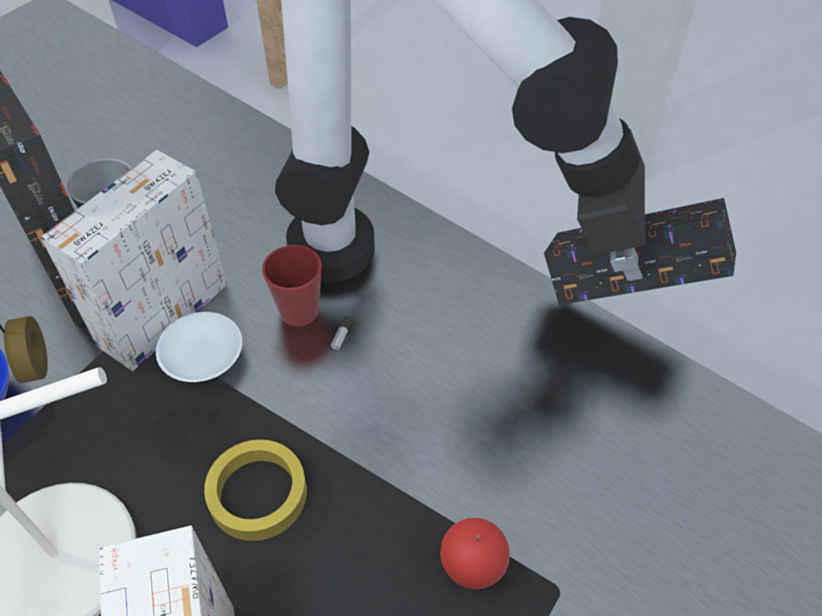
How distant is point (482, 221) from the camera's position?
1.960 metres

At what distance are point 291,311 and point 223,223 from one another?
205 millimetres

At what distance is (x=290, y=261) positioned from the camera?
3.193 ft

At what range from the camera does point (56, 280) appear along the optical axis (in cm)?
92.3

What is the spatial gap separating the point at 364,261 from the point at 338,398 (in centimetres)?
18.7

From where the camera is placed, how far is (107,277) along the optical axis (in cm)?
84.0

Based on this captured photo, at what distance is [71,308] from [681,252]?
684 mm

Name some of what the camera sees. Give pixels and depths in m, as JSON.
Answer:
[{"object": "cup", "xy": [292, 274], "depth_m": 0.988}, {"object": "box", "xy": [661, 262], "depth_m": 0.883}]

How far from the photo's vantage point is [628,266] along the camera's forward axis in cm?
85.1

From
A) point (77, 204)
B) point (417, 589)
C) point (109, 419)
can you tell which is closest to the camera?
point (417, 589)

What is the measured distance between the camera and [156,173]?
2.868 feet

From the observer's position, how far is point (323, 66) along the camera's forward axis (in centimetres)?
80.1

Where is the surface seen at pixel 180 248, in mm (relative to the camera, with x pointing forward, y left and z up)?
(915, 254, 66)

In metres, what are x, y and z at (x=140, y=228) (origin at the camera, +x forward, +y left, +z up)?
(0.845, 0.275, 0.081)

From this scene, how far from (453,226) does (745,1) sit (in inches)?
75.16

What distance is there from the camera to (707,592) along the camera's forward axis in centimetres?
79.6

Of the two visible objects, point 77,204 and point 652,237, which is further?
point 77,204

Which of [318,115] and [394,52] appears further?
[394,52]
